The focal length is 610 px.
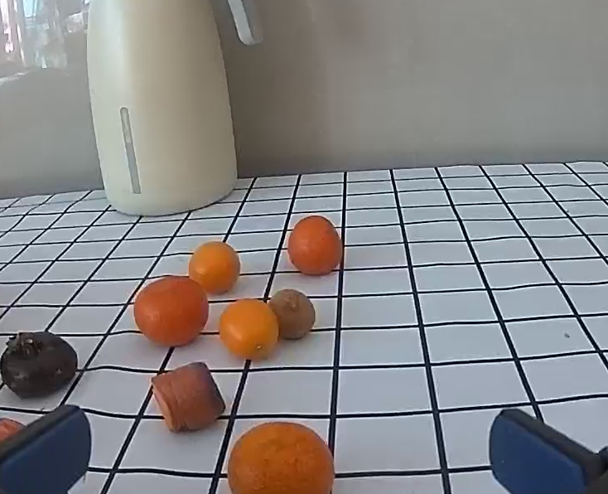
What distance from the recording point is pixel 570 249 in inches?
16.24

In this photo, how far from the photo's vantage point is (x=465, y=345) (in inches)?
12.49

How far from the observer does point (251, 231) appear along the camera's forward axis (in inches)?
19.70

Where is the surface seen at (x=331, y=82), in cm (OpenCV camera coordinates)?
(2.9, -17.0, 62.6)

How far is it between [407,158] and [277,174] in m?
0.140

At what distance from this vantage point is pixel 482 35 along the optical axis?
1.947ft

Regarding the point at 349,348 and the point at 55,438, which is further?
the point at 349,348

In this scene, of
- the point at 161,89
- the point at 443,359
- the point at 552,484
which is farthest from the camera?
the point at 161,89

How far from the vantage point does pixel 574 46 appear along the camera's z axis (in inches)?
23.08

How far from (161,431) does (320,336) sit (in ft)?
0.354

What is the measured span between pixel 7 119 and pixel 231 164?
12.12 inches

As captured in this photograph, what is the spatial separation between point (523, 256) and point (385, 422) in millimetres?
197

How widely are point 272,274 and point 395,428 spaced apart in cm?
18.0

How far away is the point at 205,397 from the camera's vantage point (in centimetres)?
26.0

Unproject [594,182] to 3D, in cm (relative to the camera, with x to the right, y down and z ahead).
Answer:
(27.6, -6.2, 54.2)

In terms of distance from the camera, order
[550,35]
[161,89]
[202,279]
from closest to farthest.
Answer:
[202,279]
[161,89]
[550,35]

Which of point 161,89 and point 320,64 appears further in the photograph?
point 320,64

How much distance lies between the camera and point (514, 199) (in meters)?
0.517

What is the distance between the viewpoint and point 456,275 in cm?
39.4

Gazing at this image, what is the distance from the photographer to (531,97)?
61.0 cm

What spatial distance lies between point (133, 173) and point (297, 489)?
0.391 metres

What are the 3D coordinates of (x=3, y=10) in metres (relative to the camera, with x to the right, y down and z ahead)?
(-0.347, -0.278, 0.622)
